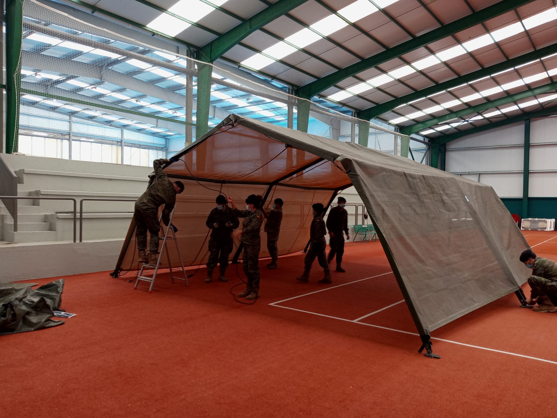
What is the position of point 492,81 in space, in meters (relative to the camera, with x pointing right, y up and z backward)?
(12.72, 7.58, -23.73)

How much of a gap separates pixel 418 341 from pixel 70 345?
4.15m

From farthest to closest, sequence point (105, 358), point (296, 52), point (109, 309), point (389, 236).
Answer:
point (296, 52) > point (109, 309) > point (389, 236) > point (105, 358)

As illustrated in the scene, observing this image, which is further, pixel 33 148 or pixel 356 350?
pixel 33 148

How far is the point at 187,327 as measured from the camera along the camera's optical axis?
5.31m

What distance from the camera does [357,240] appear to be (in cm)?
1867

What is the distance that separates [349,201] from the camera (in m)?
19.6

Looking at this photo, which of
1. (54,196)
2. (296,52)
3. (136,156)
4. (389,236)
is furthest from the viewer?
(136,156)

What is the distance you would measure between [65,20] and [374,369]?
1006 centimetres

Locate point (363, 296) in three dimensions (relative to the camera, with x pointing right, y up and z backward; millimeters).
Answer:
(1591, -1642, -7504)

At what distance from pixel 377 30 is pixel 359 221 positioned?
8.93 metres

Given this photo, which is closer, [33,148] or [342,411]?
[342,411]

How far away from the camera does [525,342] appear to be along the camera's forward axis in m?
5.02

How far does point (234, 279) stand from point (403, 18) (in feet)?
41.6

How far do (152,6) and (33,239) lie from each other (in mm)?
8198

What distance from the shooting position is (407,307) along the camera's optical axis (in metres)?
6.71

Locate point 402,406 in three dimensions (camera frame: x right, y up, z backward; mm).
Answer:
(1021, -1629, -3301)

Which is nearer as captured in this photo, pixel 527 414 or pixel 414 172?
pixel 527 414

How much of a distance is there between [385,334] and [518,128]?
3341 centimetres

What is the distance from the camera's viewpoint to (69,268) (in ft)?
28.8

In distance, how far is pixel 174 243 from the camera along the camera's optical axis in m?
9.13

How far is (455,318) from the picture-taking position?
17.2ft

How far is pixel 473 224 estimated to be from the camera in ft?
23.8
